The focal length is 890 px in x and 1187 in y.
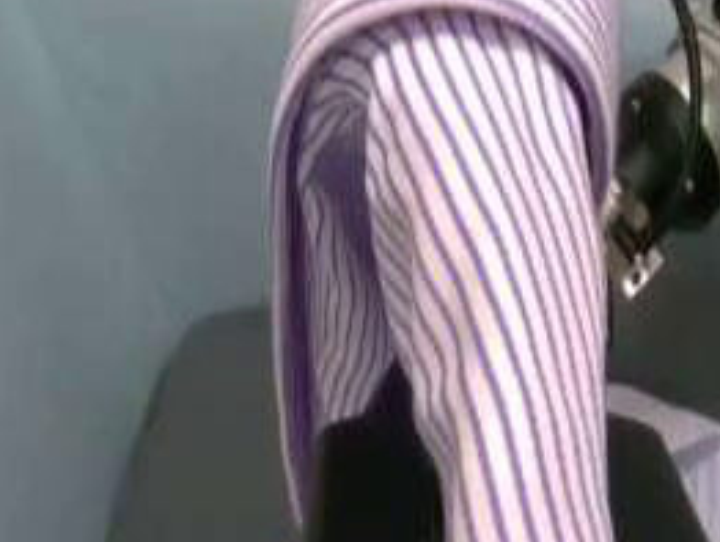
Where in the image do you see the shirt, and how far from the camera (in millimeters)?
(460, 248), 112 millimeters

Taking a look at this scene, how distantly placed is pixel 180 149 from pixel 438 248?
2.218ft

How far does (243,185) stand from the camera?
78.3cm

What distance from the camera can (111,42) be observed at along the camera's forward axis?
725 millimetres

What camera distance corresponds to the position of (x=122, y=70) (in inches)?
28.88

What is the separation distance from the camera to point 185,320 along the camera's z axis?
0.850 meters

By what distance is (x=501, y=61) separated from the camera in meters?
0.119

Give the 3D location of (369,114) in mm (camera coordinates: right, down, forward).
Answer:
(1, -16, 125)

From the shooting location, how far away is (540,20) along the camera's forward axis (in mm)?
119

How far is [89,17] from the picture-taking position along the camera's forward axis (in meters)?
0.717

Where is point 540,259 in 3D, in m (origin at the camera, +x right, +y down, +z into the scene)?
(0.022, -0.001, 0.111)

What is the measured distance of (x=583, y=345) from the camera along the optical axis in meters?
0.110
